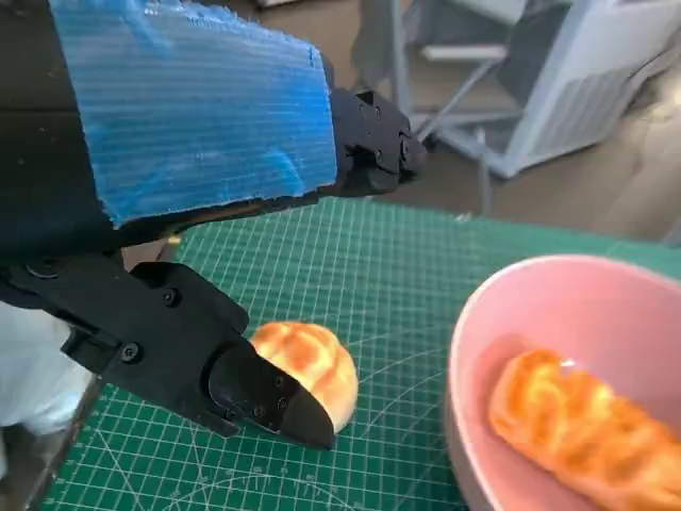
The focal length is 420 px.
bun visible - yes
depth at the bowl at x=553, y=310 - 0.269 m
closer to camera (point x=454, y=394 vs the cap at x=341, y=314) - cap not visible
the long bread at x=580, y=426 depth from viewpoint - 0.219 m
